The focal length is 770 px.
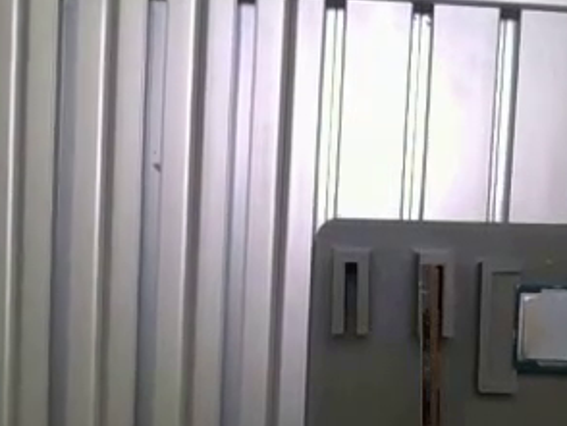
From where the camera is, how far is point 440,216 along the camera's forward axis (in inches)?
13.31

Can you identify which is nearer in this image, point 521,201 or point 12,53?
point 521,201

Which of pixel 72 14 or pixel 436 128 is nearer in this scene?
pixel 436 128

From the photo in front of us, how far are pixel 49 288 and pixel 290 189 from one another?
0.382 feet

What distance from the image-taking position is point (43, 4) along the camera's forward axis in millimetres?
363

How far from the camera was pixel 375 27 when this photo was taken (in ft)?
1.142

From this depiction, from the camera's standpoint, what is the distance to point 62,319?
352 millimetres

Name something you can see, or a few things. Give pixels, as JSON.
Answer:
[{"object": "ram", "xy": [431, 405]}]

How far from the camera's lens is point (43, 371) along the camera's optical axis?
351mm

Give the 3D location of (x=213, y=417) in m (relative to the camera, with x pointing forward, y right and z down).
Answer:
(0.342, -0.032, 0.093)

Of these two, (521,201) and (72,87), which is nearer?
(521,201)

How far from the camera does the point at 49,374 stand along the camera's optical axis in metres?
0.350

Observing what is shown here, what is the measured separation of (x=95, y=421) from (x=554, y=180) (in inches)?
9.20

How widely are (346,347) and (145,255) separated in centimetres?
9.9

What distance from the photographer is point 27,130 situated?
0.359 metres

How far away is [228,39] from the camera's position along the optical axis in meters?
0.354

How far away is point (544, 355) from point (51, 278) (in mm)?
221

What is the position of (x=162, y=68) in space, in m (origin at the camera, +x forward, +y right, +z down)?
(0.357, -0.052, -0.063)
